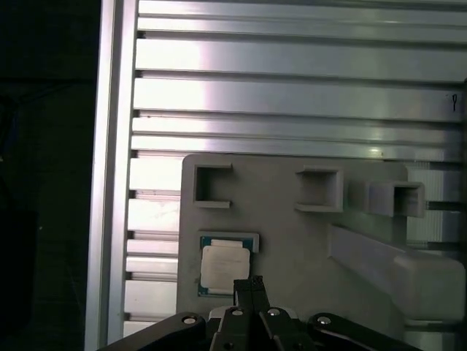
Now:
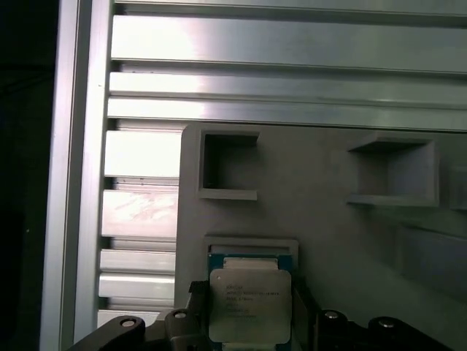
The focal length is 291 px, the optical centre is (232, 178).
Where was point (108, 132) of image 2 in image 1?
[131, 159]
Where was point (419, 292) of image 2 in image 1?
[342, 269]
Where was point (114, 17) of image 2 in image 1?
[135, 79]
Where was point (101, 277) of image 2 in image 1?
[127, 258]
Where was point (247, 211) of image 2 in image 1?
[226, 214]
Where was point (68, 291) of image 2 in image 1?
[104, 268]
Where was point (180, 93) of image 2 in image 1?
[181, 132]
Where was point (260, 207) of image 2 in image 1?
[235, 211]
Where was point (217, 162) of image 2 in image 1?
[205, 181]
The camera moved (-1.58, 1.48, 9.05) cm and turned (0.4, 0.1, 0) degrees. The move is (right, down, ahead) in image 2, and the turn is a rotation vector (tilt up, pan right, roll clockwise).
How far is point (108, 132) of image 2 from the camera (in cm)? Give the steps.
Match in image 1: (131, 159)
Lens distortion: small
With the camera's turn undone = (131, 159) rotated by (-0.4, -0.1, 0) degrees = (130, 161)
Disparity in y = 161 - 132 = 29 px
Pixels from centre = 161 - 178 = -17 px
Depth = (focal length * move down - pixels from centre * move ahead) / disparity = (291 * 1.48 - (-17) * 9.05) / 29 = (430.68 - (-153.85)) / 29 = 584.53 / 29 = 20.2 cm
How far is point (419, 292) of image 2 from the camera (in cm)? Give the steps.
Match in image 1: (342, 269)
Lens distortion: small
With the camera's turn undone = (342, 269) rotated by (-0.4, -0.1, 0) degrees = (342, 271)
Disparity in x = 342 - 419 = -77 px
Pixels from centre = 342 - 232 = 110 px
Depth = (focal length * move right - pixels from centre * move ahead) / disparity = (291 * (-1.58) - 110 * 9.05) / (-77) = (-459.78 - 995.5) / (-77) = -1455.28 / (-77) = 18.9 cm
